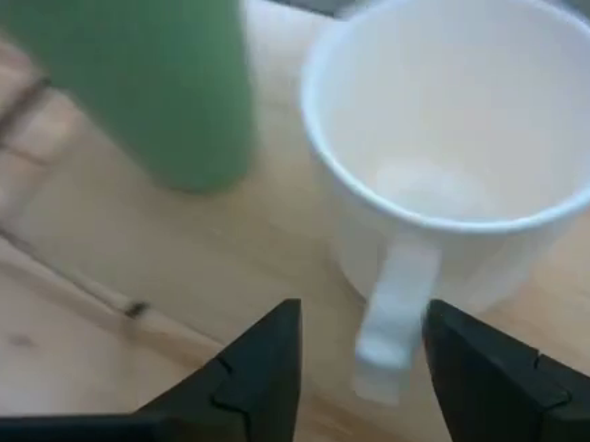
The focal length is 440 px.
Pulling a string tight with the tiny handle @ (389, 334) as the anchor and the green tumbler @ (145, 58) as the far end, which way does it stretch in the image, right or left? left
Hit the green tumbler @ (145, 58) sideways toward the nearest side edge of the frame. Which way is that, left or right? left
